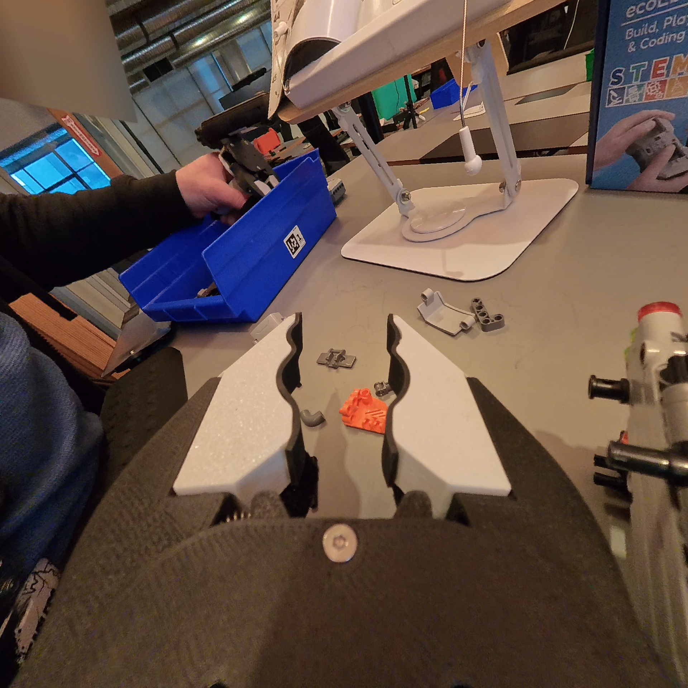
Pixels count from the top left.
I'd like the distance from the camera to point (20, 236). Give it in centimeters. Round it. About 39 cm
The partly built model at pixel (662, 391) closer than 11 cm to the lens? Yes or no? Yes
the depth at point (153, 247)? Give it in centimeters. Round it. About 46 cm
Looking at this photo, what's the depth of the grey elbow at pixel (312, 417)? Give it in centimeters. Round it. About 22 cm
